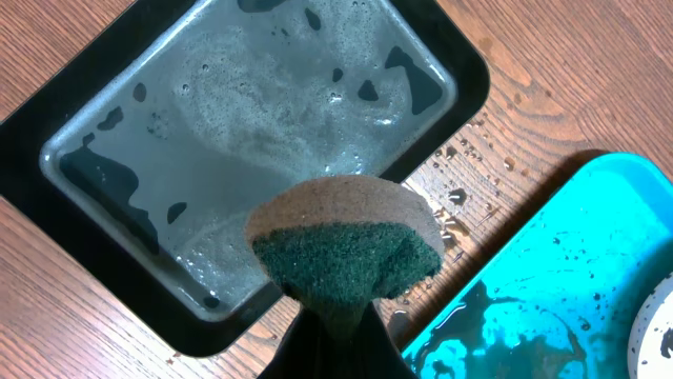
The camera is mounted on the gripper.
depth reading for the sponge seen at (347, 253): 7.9 cm
camera-to-black tray seen at (63, 232) distance: 20.9 cm
depth reading for the surface at (409, 27): 24.2 cm
the surface at (34, 320) depth value: 24.1 cm
